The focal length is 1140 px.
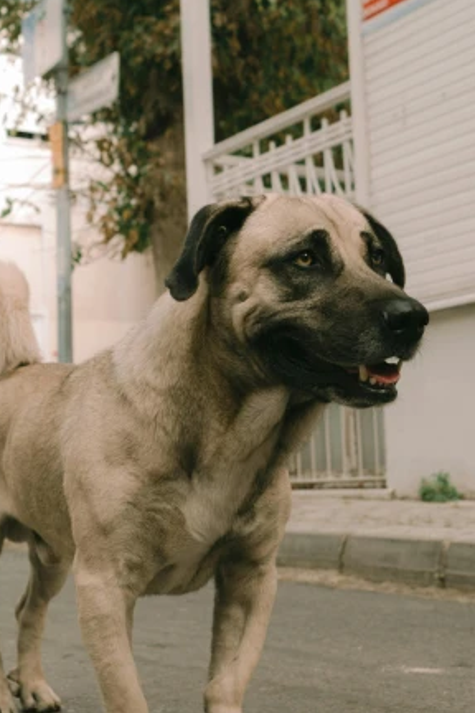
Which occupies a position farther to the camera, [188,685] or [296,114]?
[296,114]

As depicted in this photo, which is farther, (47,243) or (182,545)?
(47,243)

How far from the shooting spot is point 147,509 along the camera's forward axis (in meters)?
2.71

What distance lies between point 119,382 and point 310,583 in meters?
3.82

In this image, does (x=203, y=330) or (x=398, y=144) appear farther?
(x=398, y=144)

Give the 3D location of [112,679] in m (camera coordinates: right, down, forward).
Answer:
(-0.29, 0.76, 2.68)

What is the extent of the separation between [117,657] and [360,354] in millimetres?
919

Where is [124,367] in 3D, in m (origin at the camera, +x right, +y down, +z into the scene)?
(-0.29, 0.03, 2.93)

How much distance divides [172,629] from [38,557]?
1678 millimetres

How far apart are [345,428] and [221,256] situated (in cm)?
722

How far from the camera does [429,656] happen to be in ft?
14.0

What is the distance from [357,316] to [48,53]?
8.86m

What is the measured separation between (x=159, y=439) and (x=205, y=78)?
28.9 ft

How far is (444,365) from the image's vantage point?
8.51m

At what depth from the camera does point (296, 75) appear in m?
14.3

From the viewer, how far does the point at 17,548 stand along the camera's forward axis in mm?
9387

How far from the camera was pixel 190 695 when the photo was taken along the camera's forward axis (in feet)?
12.4

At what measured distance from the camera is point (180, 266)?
8.83 ft

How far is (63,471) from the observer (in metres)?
3.06

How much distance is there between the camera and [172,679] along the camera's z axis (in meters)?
4.03

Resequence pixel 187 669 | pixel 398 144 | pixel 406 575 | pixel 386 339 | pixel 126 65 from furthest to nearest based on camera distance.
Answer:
1. pixel 126 65
2. pixel 398 144
3. pixel 406 575
4. pixel 187 669
5. pixel 386 339

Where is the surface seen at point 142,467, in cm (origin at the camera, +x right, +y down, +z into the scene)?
(-23, 27, 272)

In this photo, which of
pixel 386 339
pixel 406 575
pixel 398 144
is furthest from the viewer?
pixel 398 144
